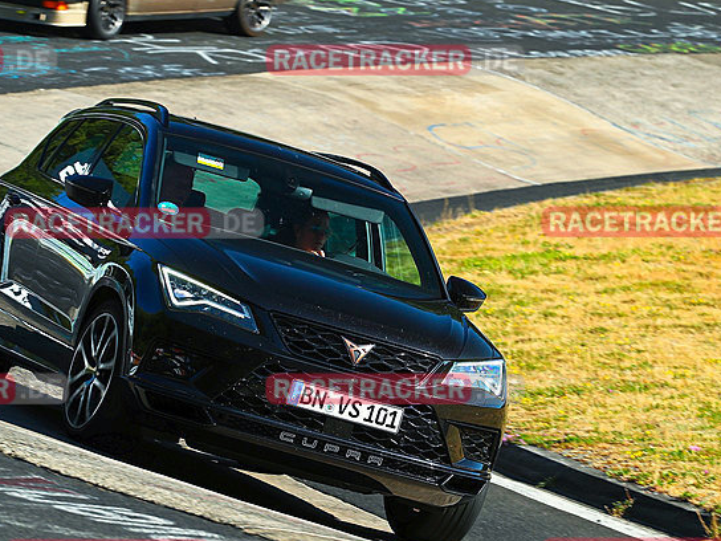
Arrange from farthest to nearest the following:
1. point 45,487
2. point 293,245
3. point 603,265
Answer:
point 603,265 > point 293,245 > point 45,487

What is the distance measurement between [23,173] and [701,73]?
31440mm

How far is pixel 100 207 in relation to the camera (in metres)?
15.0

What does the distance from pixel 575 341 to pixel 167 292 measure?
10876 millimetres

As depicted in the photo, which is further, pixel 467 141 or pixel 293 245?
pixel 467 141

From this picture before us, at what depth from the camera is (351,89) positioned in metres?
39.7

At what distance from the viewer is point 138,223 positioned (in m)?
14.3

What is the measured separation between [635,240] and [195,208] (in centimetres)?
1769

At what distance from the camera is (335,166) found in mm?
16453

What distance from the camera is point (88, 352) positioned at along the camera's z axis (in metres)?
13.9

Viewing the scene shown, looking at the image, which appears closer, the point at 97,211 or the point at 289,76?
the point at 97,211

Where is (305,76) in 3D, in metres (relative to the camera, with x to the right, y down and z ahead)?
(-0.74, -2.60, 40.31)

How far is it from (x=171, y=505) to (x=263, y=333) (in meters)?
1.07

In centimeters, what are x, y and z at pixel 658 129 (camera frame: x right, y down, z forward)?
(420, -199, 4235)

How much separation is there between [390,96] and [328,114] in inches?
118

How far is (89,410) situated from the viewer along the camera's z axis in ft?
44.9

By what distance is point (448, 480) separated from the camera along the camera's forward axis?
13.4 m

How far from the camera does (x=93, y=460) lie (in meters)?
13.2

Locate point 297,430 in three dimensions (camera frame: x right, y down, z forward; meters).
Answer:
(-0.27, 0.68, 12.73)

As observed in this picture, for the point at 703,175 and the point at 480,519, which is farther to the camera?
the point at 703,175

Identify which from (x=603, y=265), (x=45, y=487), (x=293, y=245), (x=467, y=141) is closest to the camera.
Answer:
(x=45, y=487)

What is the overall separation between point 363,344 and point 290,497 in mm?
2030

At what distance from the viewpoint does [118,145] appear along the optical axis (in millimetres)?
15936
